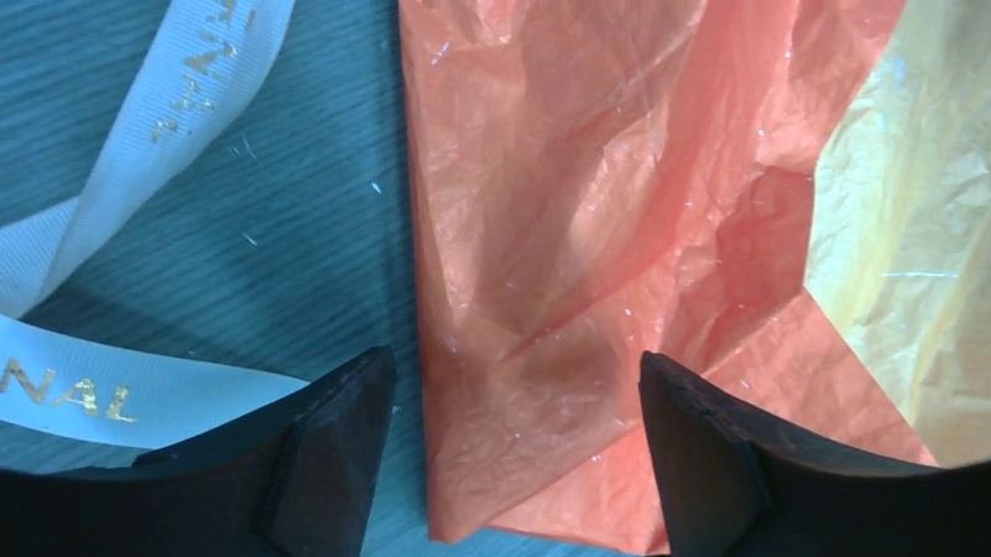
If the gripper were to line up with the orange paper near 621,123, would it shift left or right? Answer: Right, that's it.
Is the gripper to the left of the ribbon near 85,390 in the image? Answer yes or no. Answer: No
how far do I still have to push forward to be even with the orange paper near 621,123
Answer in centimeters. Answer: Approx. 3.7 centimeters.
